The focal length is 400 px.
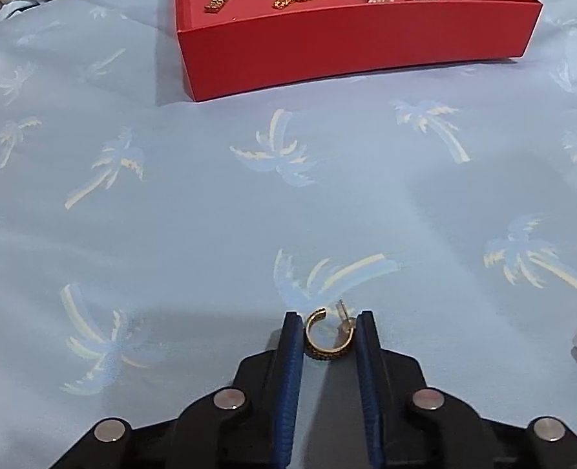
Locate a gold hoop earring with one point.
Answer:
(325,341)

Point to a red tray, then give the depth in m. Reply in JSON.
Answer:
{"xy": [360, 55], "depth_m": 0.217}

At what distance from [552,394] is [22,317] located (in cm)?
20.3

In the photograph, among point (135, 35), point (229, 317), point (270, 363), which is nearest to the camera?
point (270, 363)

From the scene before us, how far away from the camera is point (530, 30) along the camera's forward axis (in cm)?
21.8

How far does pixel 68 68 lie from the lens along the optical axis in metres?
0.253

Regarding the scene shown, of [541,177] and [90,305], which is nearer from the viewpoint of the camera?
[90,305]

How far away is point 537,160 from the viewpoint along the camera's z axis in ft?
0.605

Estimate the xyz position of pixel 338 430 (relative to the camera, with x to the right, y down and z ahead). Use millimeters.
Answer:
(14, 60, 110)

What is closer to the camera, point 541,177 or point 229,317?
point 229,317

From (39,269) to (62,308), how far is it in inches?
1.02

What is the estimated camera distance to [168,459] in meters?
0.063

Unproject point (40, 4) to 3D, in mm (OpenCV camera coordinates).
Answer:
(-335, -291, 382)

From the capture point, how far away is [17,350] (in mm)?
125

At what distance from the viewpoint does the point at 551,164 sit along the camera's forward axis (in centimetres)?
18.2

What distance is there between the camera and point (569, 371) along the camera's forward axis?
0.371ft

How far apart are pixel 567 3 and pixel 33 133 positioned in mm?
515

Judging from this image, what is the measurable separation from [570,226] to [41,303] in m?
0.238

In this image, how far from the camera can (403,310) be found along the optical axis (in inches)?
5.32
